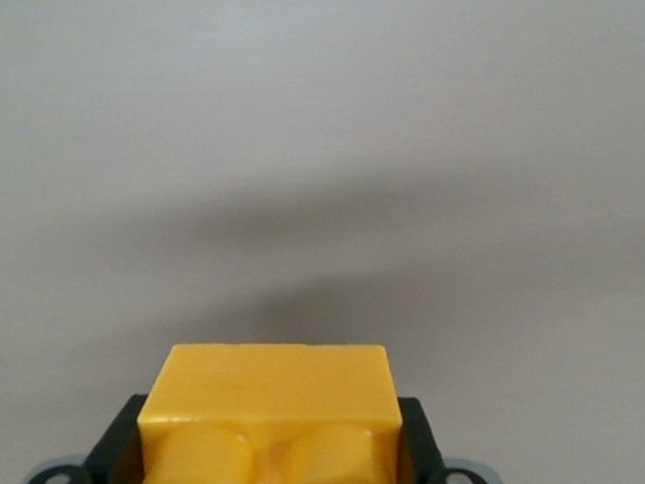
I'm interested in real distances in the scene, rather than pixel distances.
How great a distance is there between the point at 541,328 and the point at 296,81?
19.7cm

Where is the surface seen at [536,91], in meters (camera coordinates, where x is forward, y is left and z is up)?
(0.301, -0.114, 0.080)

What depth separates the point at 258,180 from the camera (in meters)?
0.304

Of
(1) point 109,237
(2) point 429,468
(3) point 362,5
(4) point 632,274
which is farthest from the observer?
(4) point 632,274

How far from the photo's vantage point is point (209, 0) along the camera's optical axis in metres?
0.281

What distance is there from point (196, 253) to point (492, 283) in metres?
0.166

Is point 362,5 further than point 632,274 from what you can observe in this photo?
No

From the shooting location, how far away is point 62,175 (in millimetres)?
297

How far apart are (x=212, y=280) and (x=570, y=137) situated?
21.0 centimetres

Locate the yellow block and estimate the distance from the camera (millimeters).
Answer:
(270, 437), 134 millimeters

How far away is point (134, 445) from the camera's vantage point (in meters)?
0.139

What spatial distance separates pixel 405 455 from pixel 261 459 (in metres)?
0.033

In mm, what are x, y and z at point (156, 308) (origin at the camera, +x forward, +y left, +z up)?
(317, 92, -36)

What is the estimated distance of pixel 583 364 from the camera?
340mm

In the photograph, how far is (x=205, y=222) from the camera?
307 millimetres

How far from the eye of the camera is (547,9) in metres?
0.291

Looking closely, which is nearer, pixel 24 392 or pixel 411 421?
pixel 411 421

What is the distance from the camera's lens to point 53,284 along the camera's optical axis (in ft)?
1.019
